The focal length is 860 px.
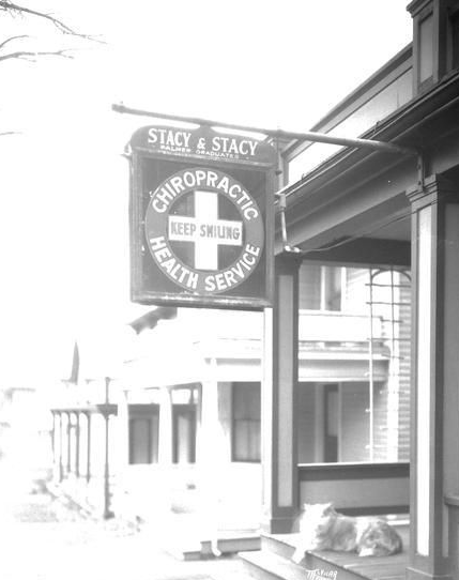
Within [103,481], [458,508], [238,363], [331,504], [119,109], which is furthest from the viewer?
[103,481]

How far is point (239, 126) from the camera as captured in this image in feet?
19.4

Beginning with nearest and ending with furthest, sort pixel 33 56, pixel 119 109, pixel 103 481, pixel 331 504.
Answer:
1. pixel 33 56
2. pixel 119 109
3. pixel 331 504
4. pixel 103 481

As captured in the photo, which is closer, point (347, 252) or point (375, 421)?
point (347, 252)

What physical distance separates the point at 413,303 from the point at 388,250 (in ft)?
11.3

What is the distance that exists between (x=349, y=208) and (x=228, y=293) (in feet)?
8.92

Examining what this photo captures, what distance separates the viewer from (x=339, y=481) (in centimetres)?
993

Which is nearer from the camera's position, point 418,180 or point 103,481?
point 418,180

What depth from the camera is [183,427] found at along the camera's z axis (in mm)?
25840

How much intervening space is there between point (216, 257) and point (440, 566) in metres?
2.85

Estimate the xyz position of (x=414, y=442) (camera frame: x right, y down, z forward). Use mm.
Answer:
(1442, 1188, 6703)

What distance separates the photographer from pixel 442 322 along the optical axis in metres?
6.54

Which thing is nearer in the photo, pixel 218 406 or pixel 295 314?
pixel 295 314

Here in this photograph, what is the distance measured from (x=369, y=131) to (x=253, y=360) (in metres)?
8.36

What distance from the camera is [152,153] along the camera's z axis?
5.79m

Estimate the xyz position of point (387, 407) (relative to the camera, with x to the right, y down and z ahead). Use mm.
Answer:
(2984, 2208, 16212)

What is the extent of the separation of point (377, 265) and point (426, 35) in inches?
155

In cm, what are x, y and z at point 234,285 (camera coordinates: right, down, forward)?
(4, -3, 584)

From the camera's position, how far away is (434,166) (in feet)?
21.9

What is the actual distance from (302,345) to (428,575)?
9.67 meters

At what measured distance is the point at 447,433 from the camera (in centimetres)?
650

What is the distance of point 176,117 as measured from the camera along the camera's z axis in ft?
18.4

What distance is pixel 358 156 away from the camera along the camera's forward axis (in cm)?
749
